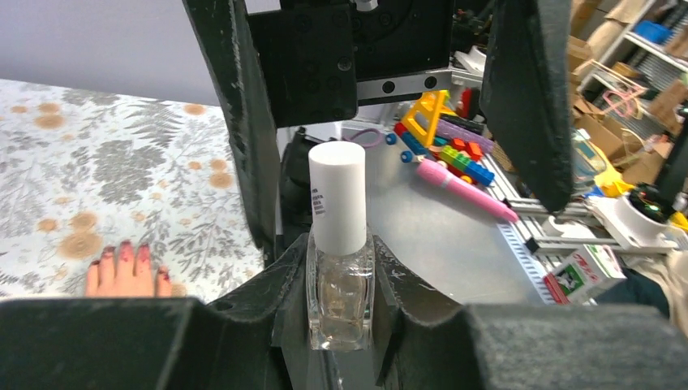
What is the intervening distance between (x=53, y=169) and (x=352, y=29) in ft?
1.889

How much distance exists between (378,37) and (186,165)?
531mm

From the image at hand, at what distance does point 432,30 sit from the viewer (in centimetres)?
16.2

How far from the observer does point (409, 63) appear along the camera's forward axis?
0.559ft

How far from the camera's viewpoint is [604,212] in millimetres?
815

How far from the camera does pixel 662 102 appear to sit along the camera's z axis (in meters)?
3.003

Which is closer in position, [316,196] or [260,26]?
[316,196]

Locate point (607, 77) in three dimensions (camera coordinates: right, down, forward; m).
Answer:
(2.627, -1.215, 3.461)

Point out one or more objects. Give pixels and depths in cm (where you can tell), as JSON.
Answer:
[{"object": "white cap", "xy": [337, 195], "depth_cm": 9.3}, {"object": "clear nail polish bottle", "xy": [341, 284]}]

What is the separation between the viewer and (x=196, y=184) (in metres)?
0.582

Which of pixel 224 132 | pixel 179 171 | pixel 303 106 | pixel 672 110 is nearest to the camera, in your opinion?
pixel 303 106

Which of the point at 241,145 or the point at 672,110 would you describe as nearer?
the point at 241,145

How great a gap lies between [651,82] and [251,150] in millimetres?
4492

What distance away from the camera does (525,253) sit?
2.280 feet

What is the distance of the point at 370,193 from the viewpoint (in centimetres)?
68.8

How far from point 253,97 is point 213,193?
50.4 centimetres

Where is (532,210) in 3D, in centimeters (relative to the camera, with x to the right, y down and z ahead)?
(42.4, 2.7, 78.7)

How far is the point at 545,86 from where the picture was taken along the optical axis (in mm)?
105
